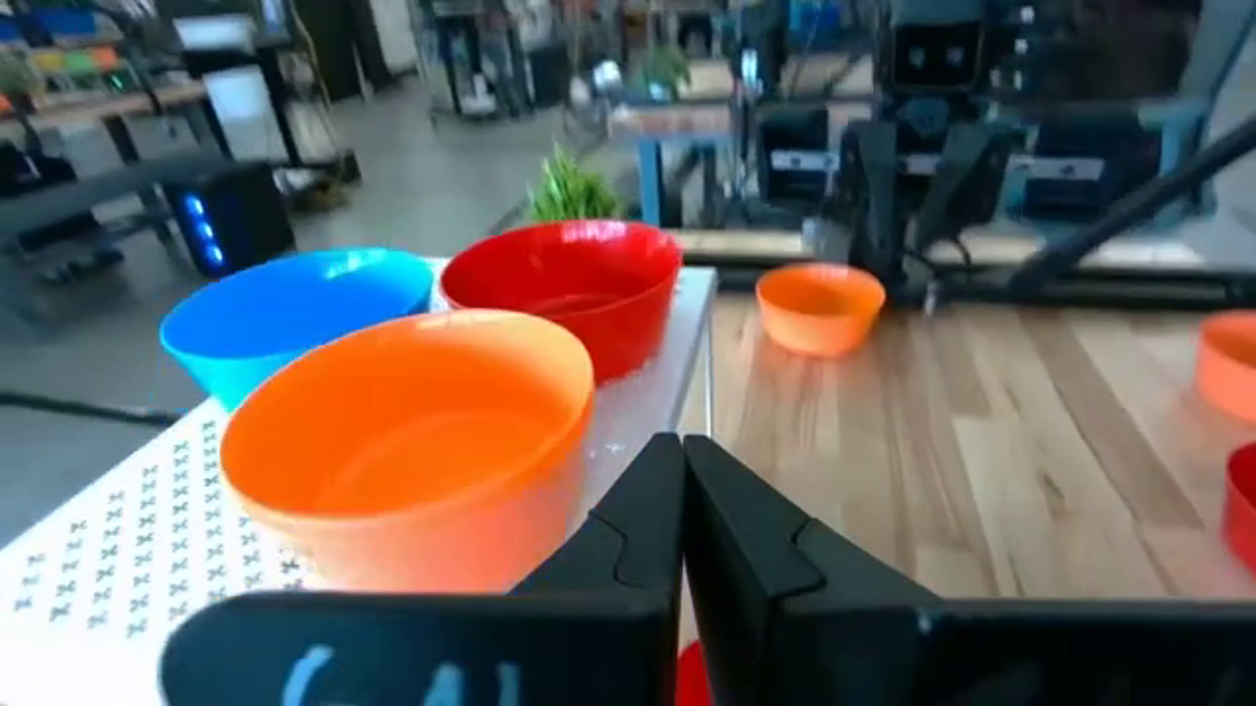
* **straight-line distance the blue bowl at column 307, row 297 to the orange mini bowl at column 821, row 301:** 47.3 centimetres.
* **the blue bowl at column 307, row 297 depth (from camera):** 33.8 centimetres.
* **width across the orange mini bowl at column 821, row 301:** 10.9 centimetres.
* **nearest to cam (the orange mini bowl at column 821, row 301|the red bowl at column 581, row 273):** The red bowl.
